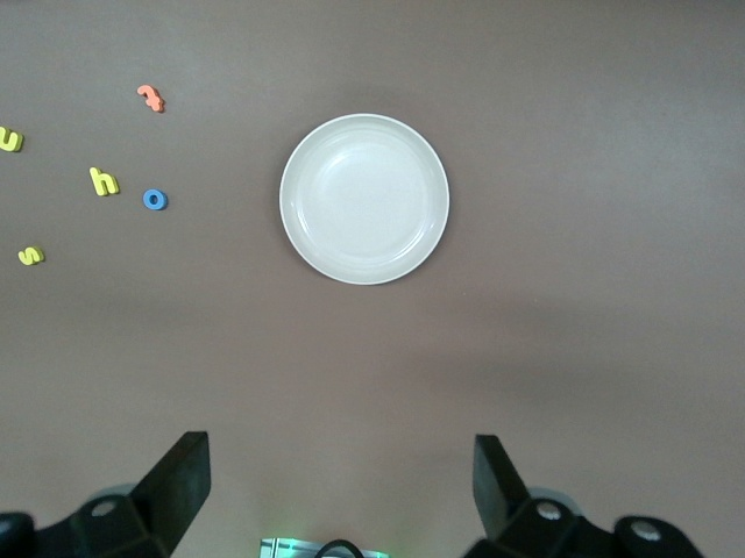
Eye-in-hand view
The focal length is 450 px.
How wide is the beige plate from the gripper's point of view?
201 millimeters
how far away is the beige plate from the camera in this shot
547 millimeters
